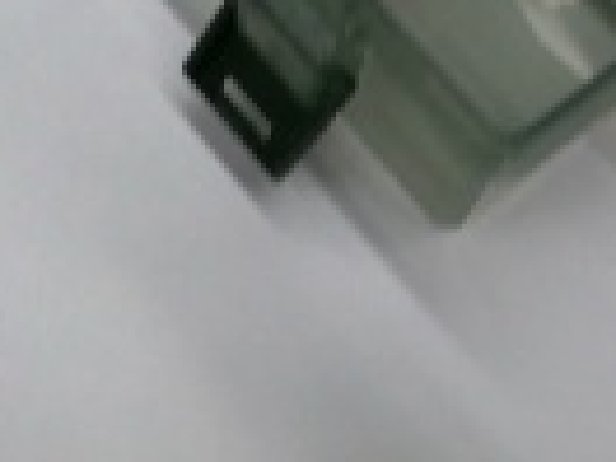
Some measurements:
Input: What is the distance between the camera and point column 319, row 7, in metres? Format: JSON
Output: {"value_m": 0.152}
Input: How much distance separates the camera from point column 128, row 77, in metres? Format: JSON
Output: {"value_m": 0.186}
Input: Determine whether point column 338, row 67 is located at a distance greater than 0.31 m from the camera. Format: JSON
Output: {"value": false}
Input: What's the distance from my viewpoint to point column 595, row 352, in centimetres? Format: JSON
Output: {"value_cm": 17.5}
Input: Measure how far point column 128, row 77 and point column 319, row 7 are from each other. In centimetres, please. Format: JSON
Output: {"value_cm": 4.8}
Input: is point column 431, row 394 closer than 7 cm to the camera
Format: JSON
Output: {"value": false}
